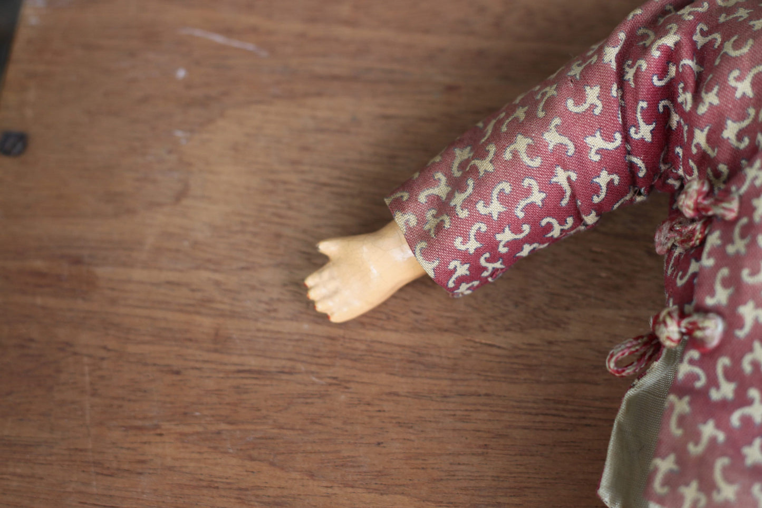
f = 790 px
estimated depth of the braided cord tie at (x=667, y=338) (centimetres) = 19.8
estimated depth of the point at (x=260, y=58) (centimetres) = 28.9
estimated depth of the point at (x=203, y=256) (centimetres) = 26.5
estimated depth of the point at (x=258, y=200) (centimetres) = 27.0
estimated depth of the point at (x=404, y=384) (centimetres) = 24.7
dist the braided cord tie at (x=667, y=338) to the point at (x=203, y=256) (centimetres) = 14.9
